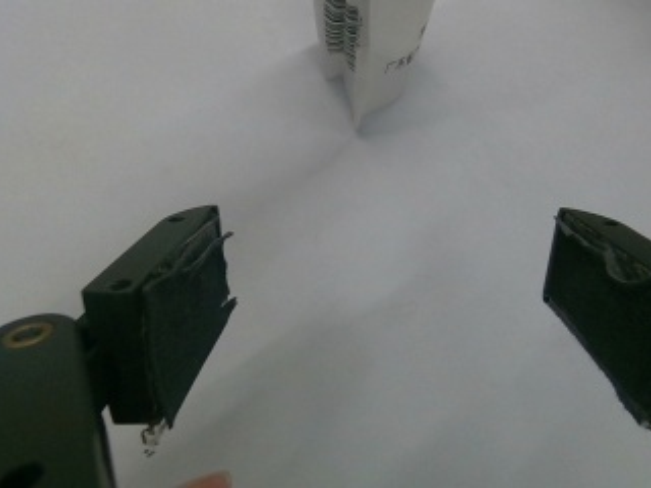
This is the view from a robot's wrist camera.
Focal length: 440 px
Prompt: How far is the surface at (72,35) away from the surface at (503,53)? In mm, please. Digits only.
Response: 211

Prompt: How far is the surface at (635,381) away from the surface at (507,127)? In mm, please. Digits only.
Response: 147

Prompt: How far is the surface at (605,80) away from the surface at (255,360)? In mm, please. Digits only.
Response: 220

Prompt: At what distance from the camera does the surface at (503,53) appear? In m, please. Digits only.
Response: 0.224

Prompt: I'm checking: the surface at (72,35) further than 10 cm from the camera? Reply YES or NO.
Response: YES

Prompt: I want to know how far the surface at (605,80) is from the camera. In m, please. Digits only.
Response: 0.217

